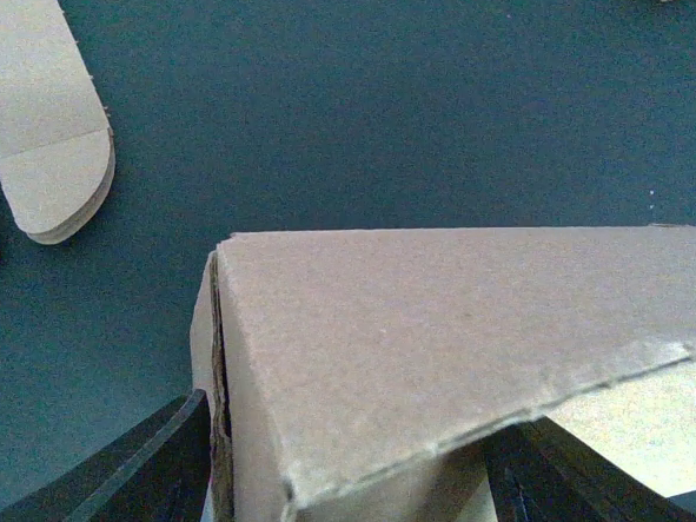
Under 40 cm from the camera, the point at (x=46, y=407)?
Yes.
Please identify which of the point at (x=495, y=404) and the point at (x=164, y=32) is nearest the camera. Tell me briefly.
The nearer one is the point at (x=495, y=404).
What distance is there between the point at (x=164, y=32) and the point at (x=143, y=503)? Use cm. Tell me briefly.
approx 29.2 cm
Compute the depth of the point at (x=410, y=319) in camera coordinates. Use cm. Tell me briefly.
The camera is 9.3 cm from the point at (x=410, y=319).
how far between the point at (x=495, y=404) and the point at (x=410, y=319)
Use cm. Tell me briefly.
The distance is about 2.6 cm.
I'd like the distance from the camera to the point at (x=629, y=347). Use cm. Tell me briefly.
About 9.0 cm from the camera.
